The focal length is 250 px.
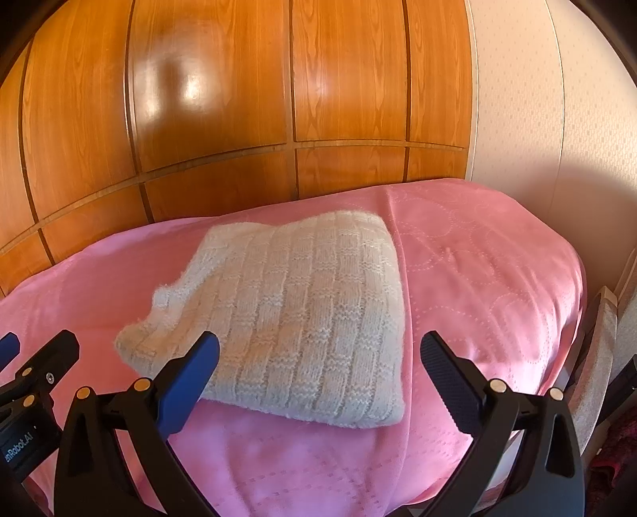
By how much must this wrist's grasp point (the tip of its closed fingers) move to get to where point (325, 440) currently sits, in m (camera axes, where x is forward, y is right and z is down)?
(0.026, 0.005, 0.099)

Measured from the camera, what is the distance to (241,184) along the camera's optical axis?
49.7 centimetres

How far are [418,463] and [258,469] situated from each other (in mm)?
123

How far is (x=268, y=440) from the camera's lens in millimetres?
153

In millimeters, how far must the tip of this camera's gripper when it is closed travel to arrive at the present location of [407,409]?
121

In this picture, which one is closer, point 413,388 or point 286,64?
point 413,388

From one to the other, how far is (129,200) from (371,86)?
1.989ft

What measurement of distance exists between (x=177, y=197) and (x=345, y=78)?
451 mm

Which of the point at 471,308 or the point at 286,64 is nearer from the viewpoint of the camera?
the point at 471,308

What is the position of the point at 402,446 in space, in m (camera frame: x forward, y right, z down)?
(0.147, 0.068, 0.144)

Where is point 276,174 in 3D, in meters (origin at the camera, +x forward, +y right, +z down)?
(0.516, -0.090, -0.201)

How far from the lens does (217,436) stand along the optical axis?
0.150 meters

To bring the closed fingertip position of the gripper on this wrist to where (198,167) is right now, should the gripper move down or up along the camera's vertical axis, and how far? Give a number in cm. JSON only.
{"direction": "up", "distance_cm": 23.9}

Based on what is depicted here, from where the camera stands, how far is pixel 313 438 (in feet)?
0.513

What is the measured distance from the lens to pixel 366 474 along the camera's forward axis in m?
0.132

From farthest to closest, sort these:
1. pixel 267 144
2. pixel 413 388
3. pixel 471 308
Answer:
pixel 267 144 → pixel 471 308 → pixel 413 388

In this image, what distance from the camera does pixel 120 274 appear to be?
1.048 feet

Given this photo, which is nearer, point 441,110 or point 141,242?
point 141,242

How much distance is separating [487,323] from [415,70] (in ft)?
2.048

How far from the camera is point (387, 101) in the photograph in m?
0.493

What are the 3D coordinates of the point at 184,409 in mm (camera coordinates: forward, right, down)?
(69, -48, 53)

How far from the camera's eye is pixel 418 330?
0.793 feet

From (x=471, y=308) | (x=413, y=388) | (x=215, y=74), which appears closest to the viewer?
(x=413, y=388)

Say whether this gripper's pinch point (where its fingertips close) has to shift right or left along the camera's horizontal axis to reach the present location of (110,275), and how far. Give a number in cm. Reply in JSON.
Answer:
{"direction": "left", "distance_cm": 35.8}

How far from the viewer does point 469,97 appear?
0.541 metres

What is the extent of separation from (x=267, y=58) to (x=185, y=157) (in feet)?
0.857

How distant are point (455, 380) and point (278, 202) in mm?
534
